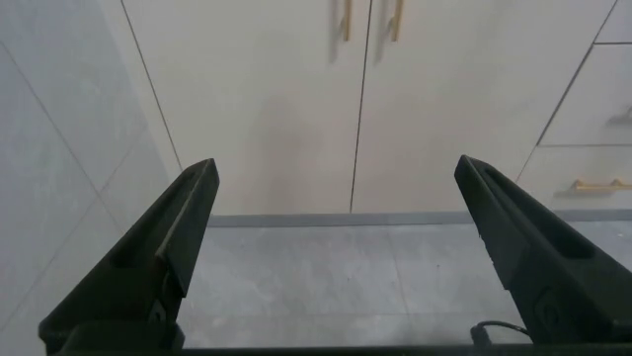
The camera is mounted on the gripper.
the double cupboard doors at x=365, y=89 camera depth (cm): 61.2
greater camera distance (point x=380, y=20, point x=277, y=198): point x=277, y=198
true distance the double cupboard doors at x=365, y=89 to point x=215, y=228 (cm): 59.5
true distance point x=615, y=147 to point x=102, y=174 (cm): 107.7
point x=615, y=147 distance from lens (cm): 74.0
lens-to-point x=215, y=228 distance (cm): 93.6
